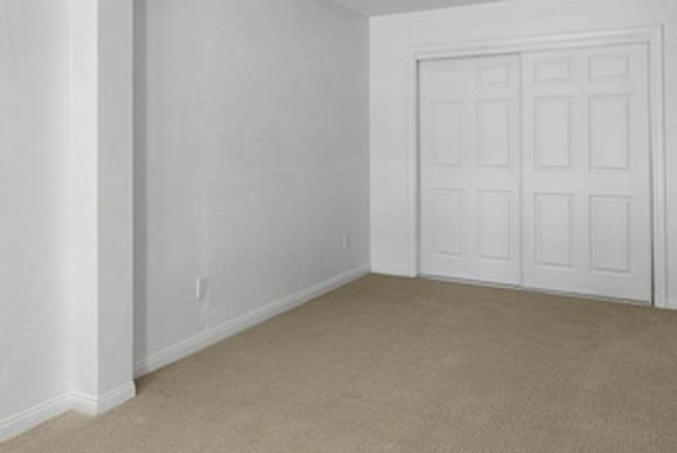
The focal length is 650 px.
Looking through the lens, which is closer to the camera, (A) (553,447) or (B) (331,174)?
(A) (553,447)

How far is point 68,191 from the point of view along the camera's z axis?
296 cm

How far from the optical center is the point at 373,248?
6218mm

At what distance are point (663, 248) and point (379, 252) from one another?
2236mm

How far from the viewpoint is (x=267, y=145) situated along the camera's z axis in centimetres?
451

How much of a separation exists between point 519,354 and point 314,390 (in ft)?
4.46

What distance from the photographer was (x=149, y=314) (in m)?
3.55

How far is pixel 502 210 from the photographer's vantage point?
581cm

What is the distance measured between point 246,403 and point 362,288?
98.3 inches

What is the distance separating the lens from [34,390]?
2883mm

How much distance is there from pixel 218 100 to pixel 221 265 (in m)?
1.05

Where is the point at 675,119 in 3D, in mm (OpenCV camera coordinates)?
(2430, -806, 5054)

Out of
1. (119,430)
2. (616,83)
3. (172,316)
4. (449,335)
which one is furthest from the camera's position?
(616,83)

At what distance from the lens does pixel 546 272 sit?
5.72 m

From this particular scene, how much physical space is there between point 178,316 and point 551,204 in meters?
3.31

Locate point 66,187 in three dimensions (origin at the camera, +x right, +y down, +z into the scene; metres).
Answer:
(-1.30, -0.18, 2.95)

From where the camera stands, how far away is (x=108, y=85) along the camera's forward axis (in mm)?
2921

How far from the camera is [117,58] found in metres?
2.96

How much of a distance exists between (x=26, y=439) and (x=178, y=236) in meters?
1.36

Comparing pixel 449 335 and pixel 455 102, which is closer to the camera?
pixel 449 335

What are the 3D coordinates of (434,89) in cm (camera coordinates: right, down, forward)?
(84, -124, 589)

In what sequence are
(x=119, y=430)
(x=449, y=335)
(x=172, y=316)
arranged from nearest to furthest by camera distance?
(x=119, y=430)
(x=172, y=316)
(x=449, y=335)
